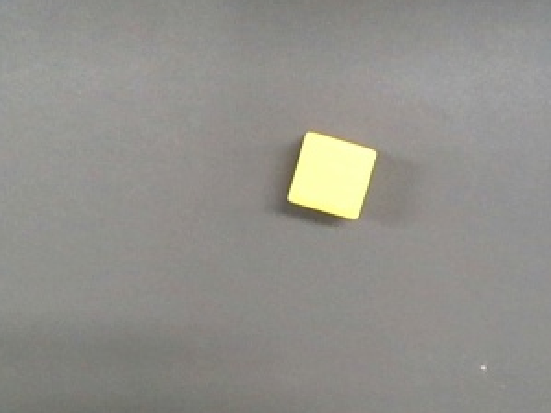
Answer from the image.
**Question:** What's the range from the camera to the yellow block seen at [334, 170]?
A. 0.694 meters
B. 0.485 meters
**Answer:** B. 0.485 meters

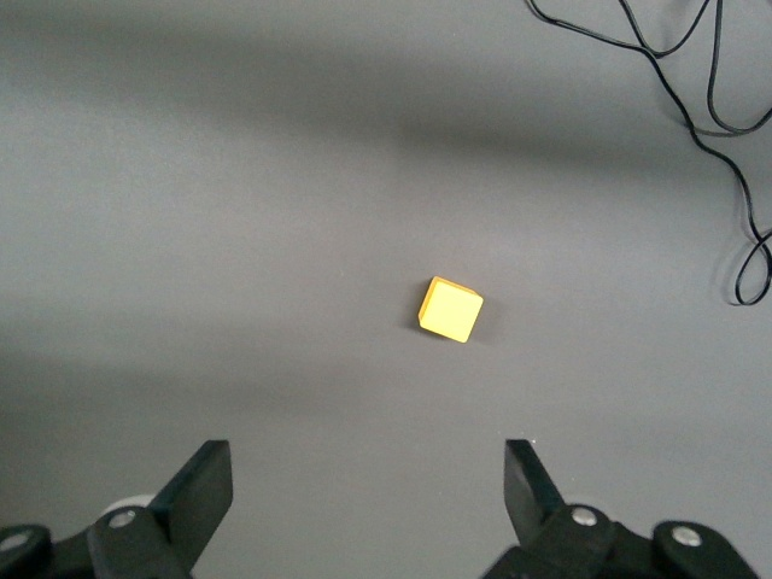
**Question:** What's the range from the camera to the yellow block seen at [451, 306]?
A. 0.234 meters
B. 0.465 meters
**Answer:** B. 0.465 meters

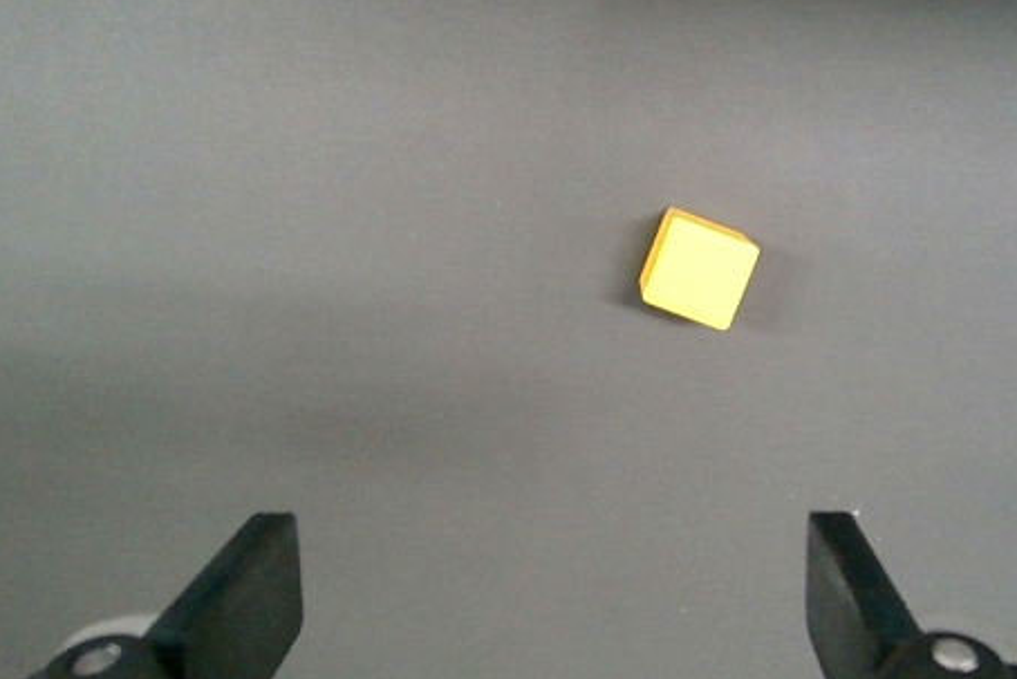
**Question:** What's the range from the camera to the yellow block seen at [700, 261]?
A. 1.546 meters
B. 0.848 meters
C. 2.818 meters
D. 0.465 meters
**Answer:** D. 0.465 meters

